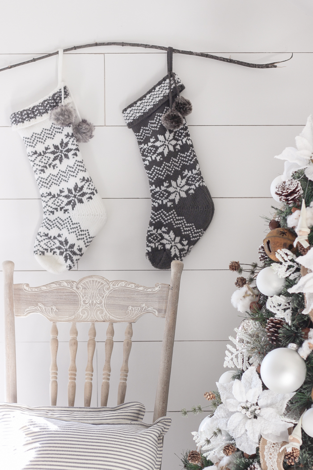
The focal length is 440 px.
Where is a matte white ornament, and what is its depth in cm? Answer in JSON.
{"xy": [283, 370], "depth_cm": 87.7}
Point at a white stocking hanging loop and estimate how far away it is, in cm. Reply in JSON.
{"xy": [60, 73], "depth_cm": 143.4}
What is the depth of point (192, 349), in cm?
151.0
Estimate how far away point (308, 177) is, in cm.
92.4
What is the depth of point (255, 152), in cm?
148.9
